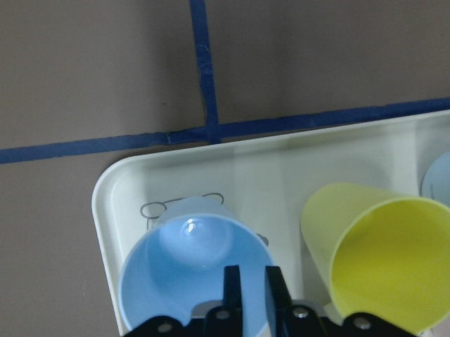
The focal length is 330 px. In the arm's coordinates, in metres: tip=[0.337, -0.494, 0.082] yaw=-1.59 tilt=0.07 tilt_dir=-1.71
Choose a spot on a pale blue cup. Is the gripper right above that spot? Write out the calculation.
Pale blue cup: pixel (172, 270)
Going straight down, the gripper lands at: (240, 247)
Gap right in the picture ≈ -0.045 m
Gap up in the picture ≈ -0.014 m
Picture right, in the arm's axes = (cos(yaw), sin(yaw)) = (cos(-1.59), sin(-1.59)) = (-0.019, -1.000)
Picture up, in the arm's axes = (-sin(yaw), cos(yaw)) = (1.000, -0.019)
Move = gap right · picture right + gap up · picture up = -0.045 · (-0.019, -1.000) + (-0.014) · (1.000, -0.019) = (-0.013, 0.045) m
New position = tip + move = (0.337, -0.494) + (-0.013, 0.045) = (0.324, -0.449) m
Distance to move = √((-0.013)² + 0.045²) = 0.047 m
Lined up (within 0.02 m)? 0.047 ≥ 0.02, so no
